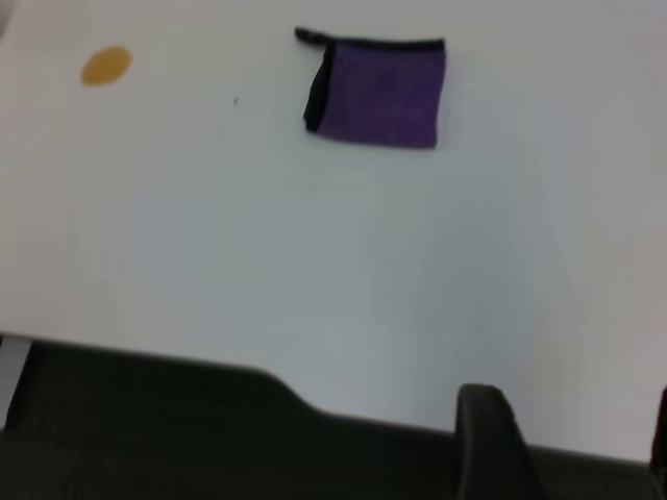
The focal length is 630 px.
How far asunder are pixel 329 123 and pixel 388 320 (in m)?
0.18

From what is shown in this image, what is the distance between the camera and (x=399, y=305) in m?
0.48

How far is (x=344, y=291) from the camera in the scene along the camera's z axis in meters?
0.48

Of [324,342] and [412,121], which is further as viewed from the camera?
[412,121]

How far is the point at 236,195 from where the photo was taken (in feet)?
1.71

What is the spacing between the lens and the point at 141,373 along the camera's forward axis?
473 mm

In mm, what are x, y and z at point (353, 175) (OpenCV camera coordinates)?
(22, -66, 524)

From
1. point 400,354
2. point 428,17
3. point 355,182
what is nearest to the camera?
point 400,354

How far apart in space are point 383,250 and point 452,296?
0.210ft

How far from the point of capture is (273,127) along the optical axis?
548 mm

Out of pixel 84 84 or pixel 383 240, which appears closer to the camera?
pixel 383 240

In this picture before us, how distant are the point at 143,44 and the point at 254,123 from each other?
142 millimetres

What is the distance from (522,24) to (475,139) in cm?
13.3

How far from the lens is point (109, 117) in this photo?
56.2 cm

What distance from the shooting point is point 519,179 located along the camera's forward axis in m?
0.51

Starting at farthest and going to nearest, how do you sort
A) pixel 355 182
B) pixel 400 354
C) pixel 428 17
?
pixel 428 17 > pixel 355 182 > pixel 400 354

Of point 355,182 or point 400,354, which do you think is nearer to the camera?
point 400,354

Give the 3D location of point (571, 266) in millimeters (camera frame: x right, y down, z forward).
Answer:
(184, 8, 481)

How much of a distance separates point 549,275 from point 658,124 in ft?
0.56

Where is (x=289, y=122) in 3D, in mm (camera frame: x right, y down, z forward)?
(-33, -116, 550)

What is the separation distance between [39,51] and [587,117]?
19.56 inches

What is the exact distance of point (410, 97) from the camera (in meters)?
0.55

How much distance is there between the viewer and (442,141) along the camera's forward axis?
0.53 m
